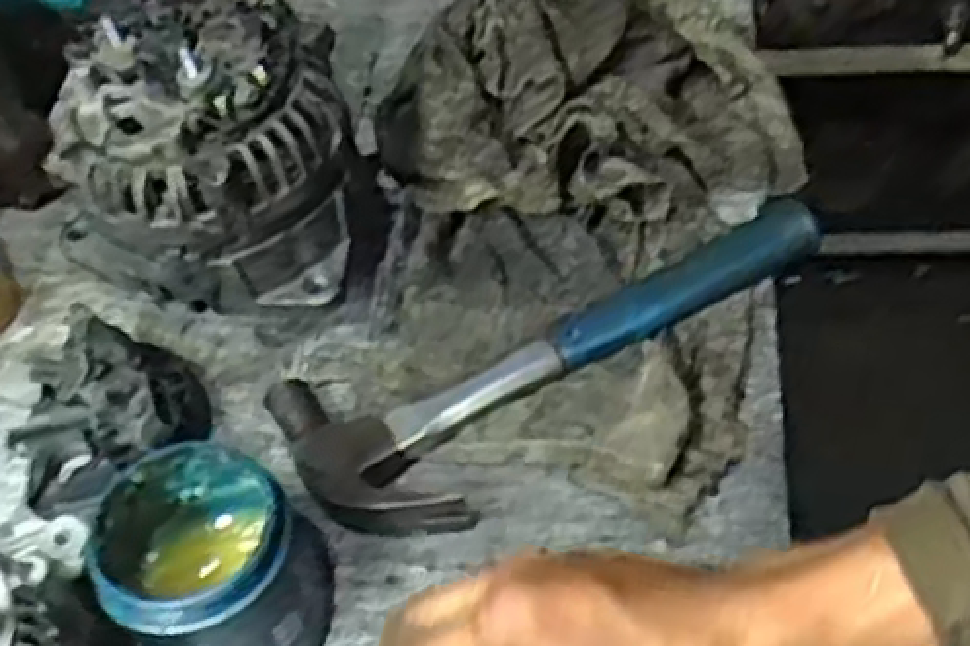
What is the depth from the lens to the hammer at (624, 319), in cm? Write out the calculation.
Opposite edges: (282, 437), (820, 238)
True span across the line of sight ≈ 32.2 cm
Span in the image = √((820 - 282)² + (437 - 238)²) = 574 px
Focal length ≈ 1200 px
Depth = focal length · true span / span in the image = 1200 · 32.2 / 574 = 67.3 cm
